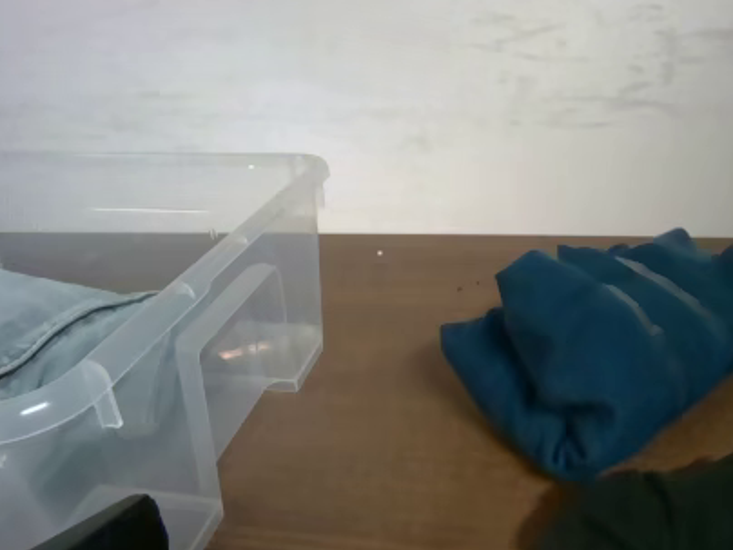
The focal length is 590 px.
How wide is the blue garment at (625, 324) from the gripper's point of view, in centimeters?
About 11 cm.

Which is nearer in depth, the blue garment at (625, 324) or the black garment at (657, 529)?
The black garment.

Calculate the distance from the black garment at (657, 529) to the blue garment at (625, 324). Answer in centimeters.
About 10 cm.

